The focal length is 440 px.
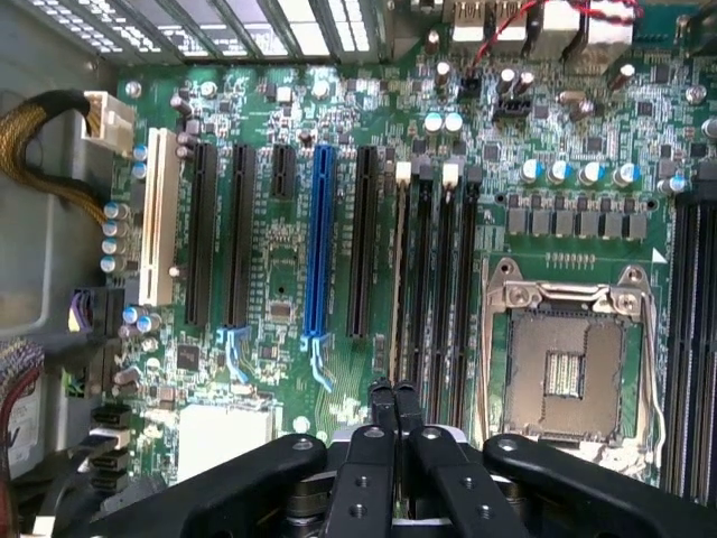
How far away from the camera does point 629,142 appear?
198 millimetres

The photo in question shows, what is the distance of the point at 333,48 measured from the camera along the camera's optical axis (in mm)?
201

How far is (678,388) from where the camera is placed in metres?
0.19

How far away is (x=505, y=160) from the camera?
20.5 centimetres

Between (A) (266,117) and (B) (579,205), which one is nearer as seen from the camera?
(B) (579,205)

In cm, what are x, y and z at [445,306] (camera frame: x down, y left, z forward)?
(1.5, -4.1, 20.5)

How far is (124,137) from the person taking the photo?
0.22 metres

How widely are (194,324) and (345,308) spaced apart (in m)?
0.07

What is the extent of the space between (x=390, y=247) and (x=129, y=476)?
180mm

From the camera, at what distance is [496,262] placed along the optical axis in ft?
0.67

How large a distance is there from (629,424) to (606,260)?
2.92 inches

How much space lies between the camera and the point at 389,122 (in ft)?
0.70

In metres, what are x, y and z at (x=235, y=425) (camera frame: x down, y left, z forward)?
(0.073, 0.059, 0.213)

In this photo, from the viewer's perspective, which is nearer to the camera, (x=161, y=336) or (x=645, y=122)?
(x=645, y=122)

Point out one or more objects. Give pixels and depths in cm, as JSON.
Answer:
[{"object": "ram", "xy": [401, 281], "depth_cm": 20.8}, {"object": "empty processor socket", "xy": [559, 358], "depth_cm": 20.0}, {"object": "board", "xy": [270, 100], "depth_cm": 21.9}]

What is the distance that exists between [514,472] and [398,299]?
11.7 centimetres

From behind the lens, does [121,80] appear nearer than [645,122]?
No

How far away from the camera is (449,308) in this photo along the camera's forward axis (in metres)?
0.20
